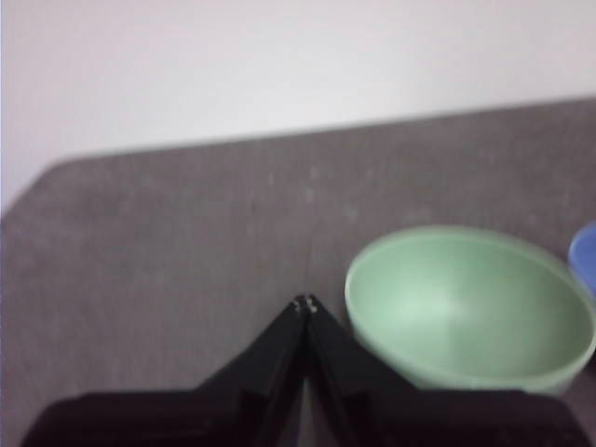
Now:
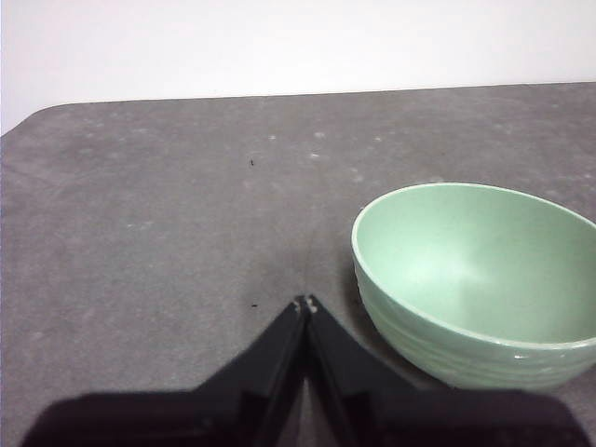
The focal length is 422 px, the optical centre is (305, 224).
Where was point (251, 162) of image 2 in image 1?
[252, 206]
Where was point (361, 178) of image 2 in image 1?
[354, 215]
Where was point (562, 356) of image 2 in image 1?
hidden
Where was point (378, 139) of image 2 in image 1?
[370, 174]
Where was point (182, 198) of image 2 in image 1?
[190, 247]
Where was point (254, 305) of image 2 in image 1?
hidden
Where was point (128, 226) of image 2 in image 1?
[143, 279]
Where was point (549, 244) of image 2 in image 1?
[519, 281]
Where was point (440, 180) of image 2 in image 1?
[427, 216]
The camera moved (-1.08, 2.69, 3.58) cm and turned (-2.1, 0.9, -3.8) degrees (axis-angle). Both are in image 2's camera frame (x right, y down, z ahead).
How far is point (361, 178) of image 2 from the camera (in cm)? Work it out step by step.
In image 1: (354, 215)
Lens distortion: small
Without the rotation = (354, 215) rotated by (2.1, -0.9, 3.8) degrees = (348, 203)
Parallax in y = 203 - 178 = 25 px
Pixels from centre = 203 - 224 = -21 px
Depth = (focal length · move down - pixels from centre · move ahead) / parallax = (422 · 2.69 - (-21) · 3.58) / 25 = (1135.18 - (-75.18)) / 25 = 1210.36 / 25 = 48.4 cm
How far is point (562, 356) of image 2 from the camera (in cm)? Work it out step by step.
In image 1: hidden, so can't triangulate
Depth ≈ 17.8 cm
